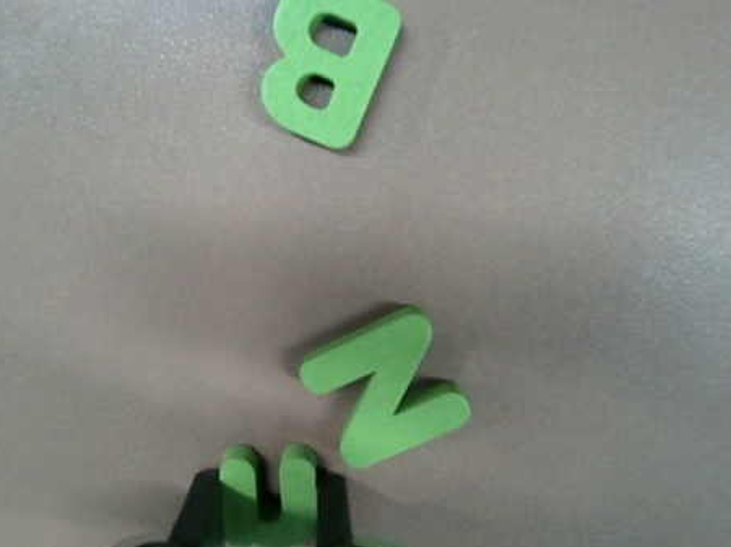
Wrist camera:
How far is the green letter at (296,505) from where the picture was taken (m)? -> 0.148 m.
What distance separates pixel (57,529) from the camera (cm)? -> 15.5 cm.
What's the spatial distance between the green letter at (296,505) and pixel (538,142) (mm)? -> 100 mm.
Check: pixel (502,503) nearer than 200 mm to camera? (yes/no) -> Yes.
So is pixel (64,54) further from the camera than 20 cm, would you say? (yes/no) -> No.
